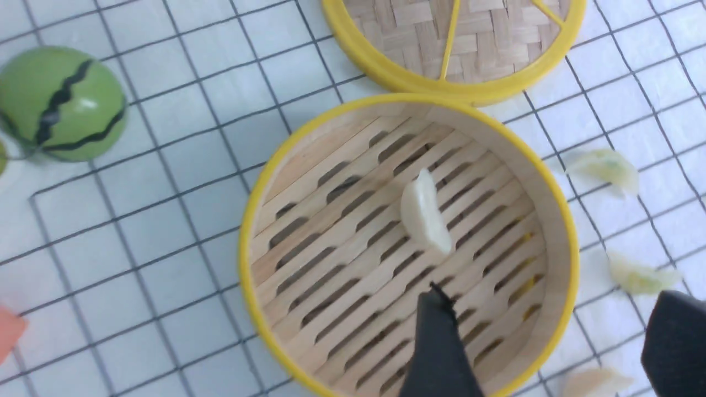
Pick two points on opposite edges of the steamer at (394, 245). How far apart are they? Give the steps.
Physical size ≈ 22.2 cm
Edges: (238, 245), (578, 245)
Size in the image = 578 - 238 = 340 px
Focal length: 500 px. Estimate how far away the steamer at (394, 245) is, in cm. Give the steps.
Distance from the camera = focal length × physical size / size in the image = 500 × 22.2 / 340 = 32.6 cm
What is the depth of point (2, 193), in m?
0.372
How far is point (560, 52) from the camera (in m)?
0.396
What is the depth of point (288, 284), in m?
0.355
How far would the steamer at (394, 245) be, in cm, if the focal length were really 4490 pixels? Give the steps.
Distance from the camera = focal length × physical size / size in the image = 4490 × 22.2 / 340 = 293.2 cm
